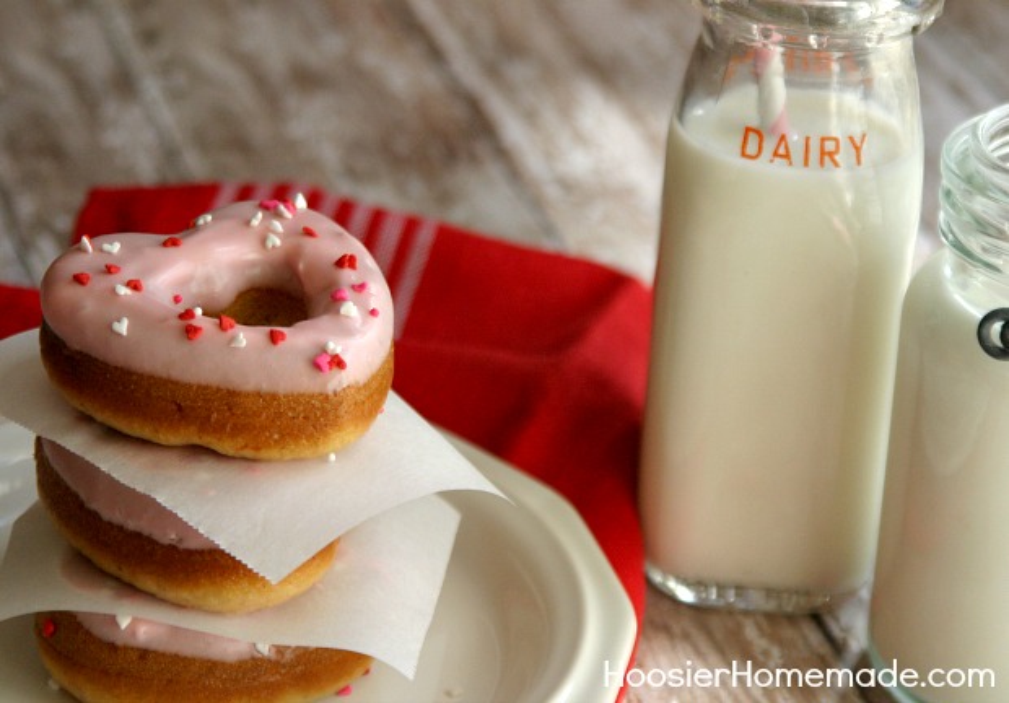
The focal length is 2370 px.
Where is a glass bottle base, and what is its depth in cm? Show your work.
Pixel: (741, 596)
Endpoints: (648, 580), (850, 596)
Size in pixels = √((850 - 648)² + (596 - 580)²) = 203 px
Real size ≈ 5.0 cm
Distance = focal length × real size / size in pixels = 2370 × 5.0 / 203 = 58.4 cm
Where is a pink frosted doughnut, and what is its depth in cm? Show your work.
Pixel: (223, 331)
Endpoints: (44, 324), (389, 340)
Size in pixels = √((389 - 44)² + (340 - 324)²) = 345 px
Real size ≈ 7.3 cm
Distance = focal length × real size / size in pixels = 2370 × 7.3 / 345 = 50.1 cm
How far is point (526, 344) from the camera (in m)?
0.666
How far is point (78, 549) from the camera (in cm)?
51.9
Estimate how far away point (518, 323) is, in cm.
67.4
